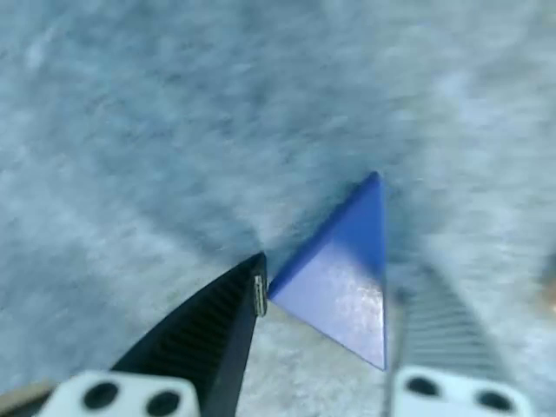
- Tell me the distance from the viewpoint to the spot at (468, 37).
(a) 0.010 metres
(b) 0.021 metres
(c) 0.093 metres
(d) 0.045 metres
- (c) 0.093 metres
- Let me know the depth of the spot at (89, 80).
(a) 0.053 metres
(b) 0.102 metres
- (b) 0.102 metres
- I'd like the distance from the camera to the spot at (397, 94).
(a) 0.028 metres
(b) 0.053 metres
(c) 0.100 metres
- (c) 0.100 metres
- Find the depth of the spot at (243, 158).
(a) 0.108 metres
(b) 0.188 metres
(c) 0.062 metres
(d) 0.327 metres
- (a) 0.108 metres
